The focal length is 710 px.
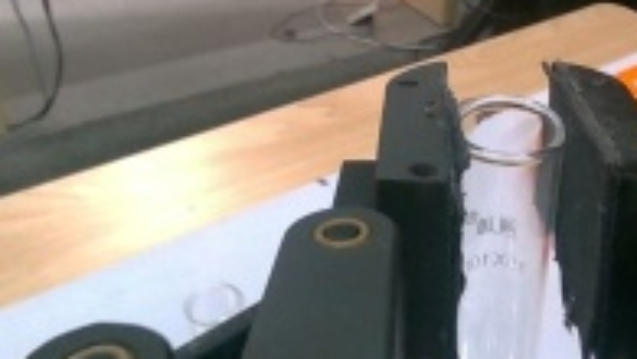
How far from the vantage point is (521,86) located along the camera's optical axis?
1.706 ft

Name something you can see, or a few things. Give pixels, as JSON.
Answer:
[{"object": "glass tube", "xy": [504, 262]}]

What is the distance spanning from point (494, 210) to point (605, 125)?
1.8 centimetres

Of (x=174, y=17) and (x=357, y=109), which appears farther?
(x=174, y=17)

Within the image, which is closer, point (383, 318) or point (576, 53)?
point (383, 318)

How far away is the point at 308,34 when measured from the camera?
6.389 ft

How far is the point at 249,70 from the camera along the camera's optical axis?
1.794 m

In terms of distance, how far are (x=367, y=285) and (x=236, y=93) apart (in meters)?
1.674

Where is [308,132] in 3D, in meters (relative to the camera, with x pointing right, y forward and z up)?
(-0.005, 0.482, 0.032)

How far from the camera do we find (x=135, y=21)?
2000mm

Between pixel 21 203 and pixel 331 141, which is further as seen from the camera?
pixel 331 141

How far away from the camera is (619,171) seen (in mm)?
74

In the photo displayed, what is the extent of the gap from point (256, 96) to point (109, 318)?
138.4 centimetres

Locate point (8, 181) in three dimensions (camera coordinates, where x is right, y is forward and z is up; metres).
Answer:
(-0.593, 1.488, 0.002)

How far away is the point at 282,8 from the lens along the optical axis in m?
2.065

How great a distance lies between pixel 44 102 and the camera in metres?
1.662

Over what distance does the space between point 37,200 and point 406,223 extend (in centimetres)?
38.6

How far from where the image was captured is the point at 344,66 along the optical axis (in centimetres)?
181.0
